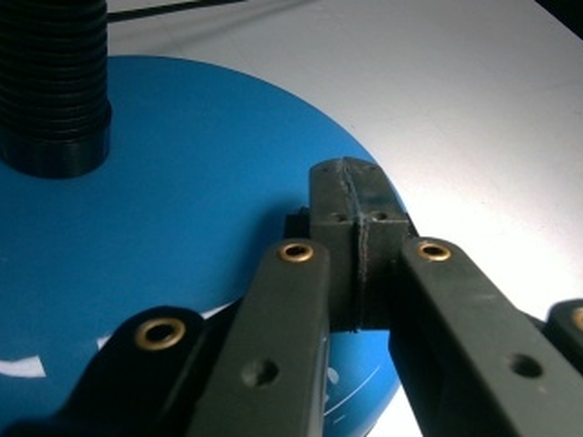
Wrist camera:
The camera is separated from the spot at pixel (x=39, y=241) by 8.9 cm.
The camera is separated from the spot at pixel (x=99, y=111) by 9.4 cm.
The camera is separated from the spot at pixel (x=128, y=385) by 5.2 cm.
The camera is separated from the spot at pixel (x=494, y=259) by 17.0 cm.
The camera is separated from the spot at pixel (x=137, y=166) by 10.9 cm.
